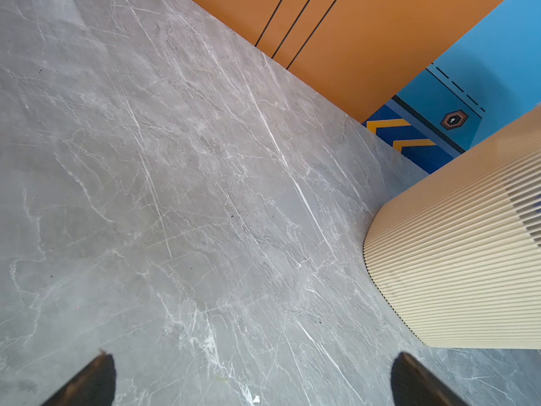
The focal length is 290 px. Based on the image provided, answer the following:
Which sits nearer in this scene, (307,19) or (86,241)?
(86,241)

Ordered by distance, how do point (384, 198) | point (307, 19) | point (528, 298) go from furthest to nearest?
point (384, 198), point (307, 19), point (528, 298)

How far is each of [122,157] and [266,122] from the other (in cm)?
23.0

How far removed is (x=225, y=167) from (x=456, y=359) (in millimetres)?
463

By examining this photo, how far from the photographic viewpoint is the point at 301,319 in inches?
13.72

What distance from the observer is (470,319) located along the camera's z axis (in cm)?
37.2

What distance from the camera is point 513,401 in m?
0.52

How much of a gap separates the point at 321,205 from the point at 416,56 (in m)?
0.31

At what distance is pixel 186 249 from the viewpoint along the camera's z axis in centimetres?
30.7

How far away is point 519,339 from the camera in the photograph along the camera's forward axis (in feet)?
1.16

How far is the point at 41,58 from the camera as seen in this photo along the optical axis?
303mm

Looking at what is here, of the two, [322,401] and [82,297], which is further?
[322,401]

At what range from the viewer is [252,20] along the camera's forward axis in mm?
515

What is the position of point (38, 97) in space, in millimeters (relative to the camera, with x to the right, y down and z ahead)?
(-241, -102, 286)

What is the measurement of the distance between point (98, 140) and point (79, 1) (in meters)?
0.20

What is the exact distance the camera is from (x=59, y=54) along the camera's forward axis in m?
0.32

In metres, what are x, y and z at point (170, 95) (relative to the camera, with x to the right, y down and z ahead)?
(-0.135, -0.134, 0.379)

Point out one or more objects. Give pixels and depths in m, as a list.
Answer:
- bin (498, 256): 0.314 m
